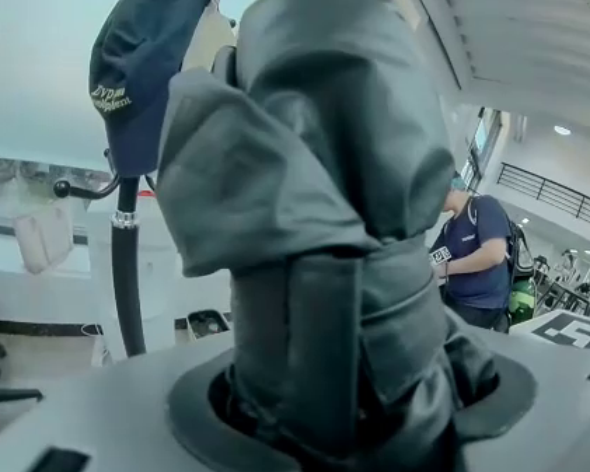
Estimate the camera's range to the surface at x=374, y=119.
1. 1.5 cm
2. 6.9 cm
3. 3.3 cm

2. 6.9 cm

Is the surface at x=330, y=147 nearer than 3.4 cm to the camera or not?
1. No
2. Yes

1. No

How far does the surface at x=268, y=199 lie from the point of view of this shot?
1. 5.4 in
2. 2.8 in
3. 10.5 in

2. 2.8 in

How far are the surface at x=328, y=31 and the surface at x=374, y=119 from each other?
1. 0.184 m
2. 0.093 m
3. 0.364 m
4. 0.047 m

4. 0.047 m

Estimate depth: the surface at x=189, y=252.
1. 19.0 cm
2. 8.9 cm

2. 8.9 cm

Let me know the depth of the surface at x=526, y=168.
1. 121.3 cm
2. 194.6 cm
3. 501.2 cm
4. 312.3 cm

4. 312.3 cm

